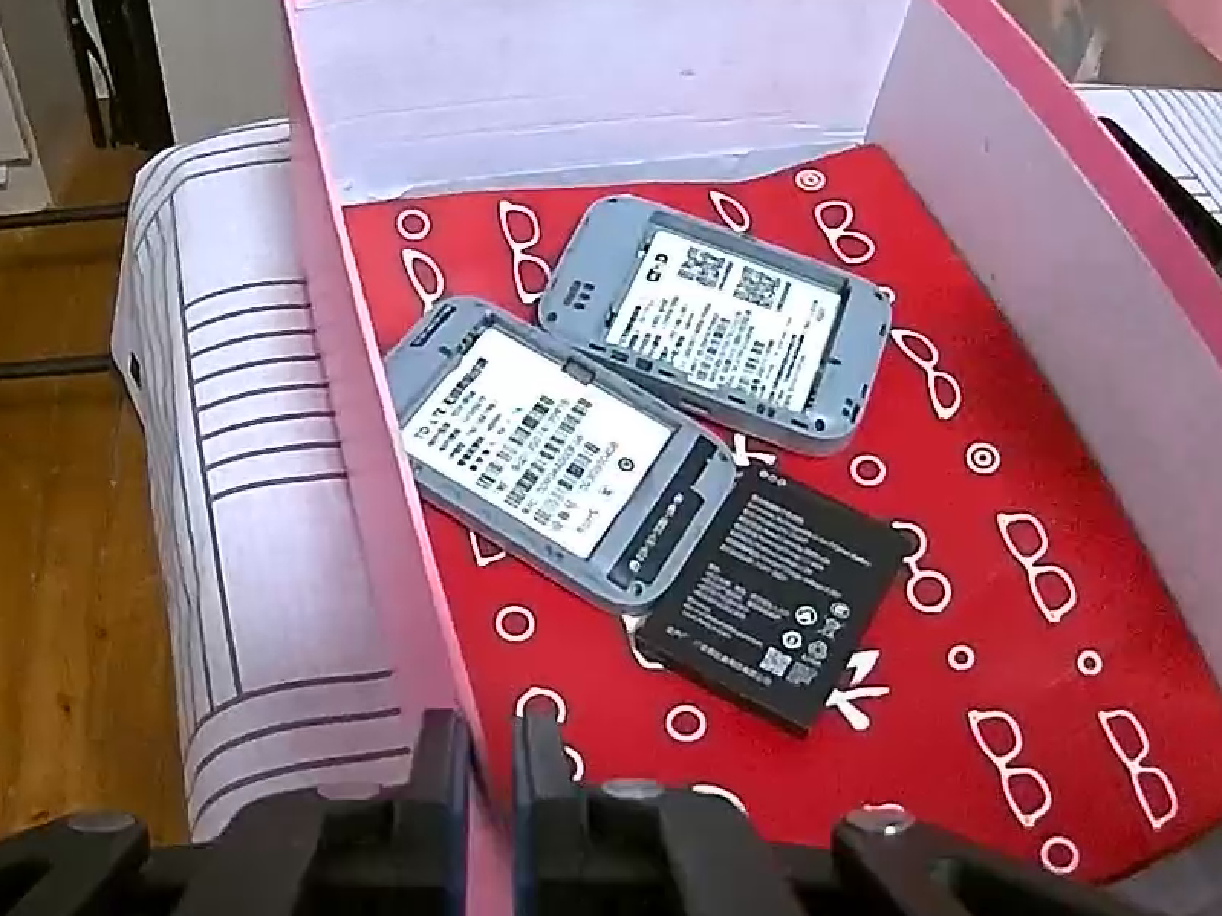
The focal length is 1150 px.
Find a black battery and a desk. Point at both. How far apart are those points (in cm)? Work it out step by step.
Black battery: pixel (777, 606), depth ~ 27.7 cm
Desk: pixel (219, 383), depth ~ 33.3 cm
Offset in the image plane ~ 16.3 cm
Depth offset = 33.3 - 27.7 = 5.6 cm
Total distance = sqrt(offset in the image plane**2 + depth offset**2) = sqrt(16.3**2 + 5.6**2) = 17.2 cm
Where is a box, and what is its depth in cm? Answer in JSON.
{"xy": [1150, 383], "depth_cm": 26.4}
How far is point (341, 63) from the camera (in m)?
0.30
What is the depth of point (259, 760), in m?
0.27
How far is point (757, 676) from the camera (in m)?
0.27
